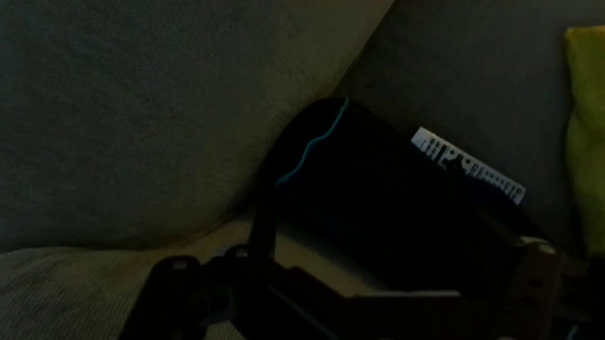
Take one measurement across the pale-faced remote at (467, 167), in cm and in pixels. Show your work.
Physical size ≈ 18.3 cm
Endpoints: (413, 135), (522, 200)
Size in pixels = sqrt((522 - 413)^2 + (200 - 135)^2) = 127 px
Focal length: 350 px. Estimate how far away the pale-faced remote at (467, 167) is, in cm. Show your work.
Distance from the camera = focal length * physical size / size in pixels = 350 * 18.3 / 127 = 50.4 cm
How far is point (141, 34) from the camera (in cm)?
24.9
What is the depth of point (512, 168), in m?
0.503
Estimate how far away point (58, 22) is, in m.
0.239
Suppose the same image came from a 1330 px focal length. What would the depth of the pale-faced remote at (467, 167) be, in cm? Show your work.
Distance from the camera = focal length * physical size / size in pixels = 1330 * 18.3 / 127 = 191.6 cm
